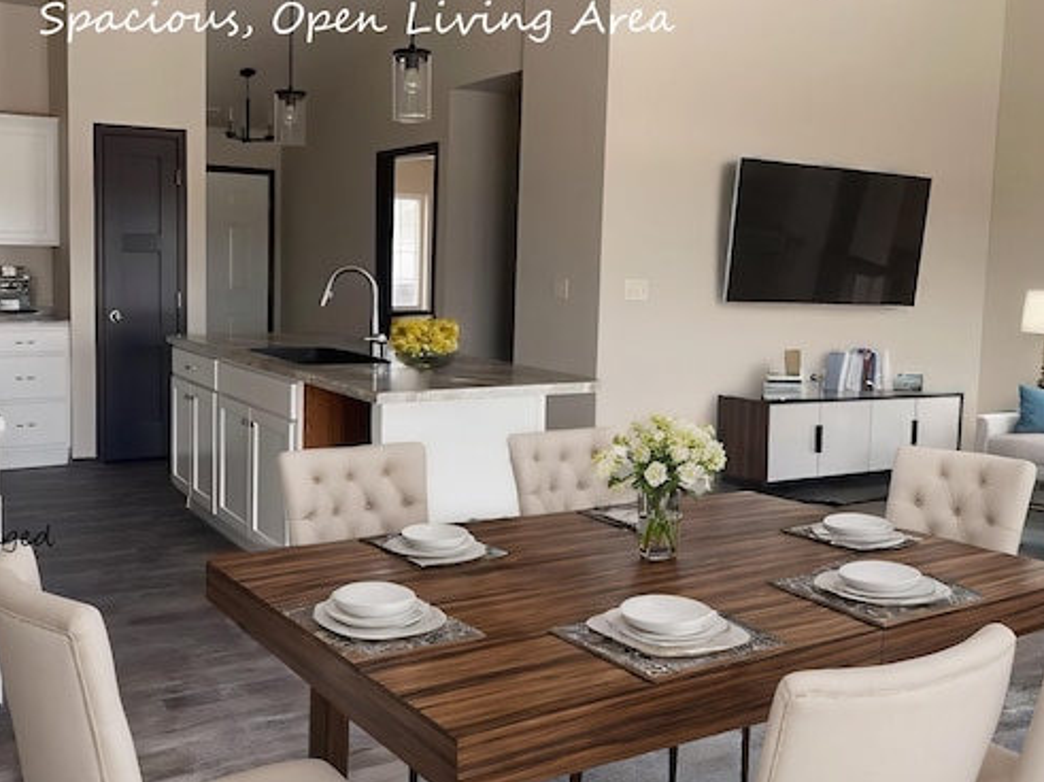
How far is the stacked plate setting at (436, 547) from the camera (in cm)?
215.0
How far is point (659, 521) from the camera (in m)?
2.14
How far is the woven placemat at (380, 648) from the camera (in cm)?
164.1
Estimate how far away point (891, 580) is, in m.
1.91
